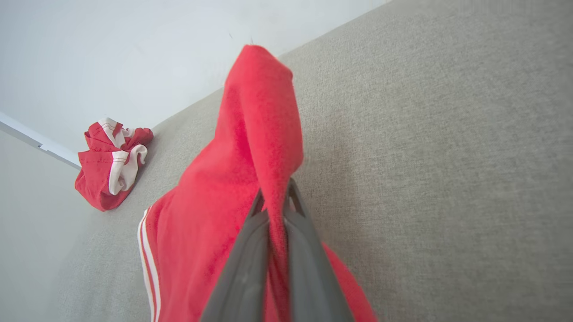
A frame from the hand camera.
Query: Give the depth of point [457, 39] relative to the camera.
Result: 15.6 cm
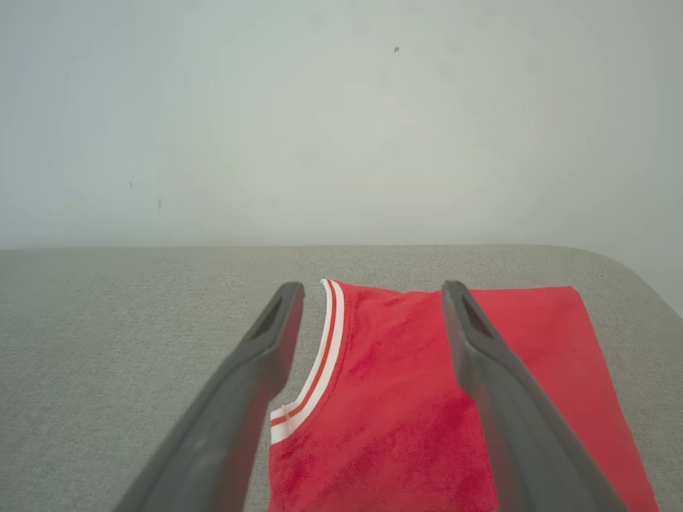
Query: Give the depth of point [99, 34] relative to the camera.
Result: 45.5 cm
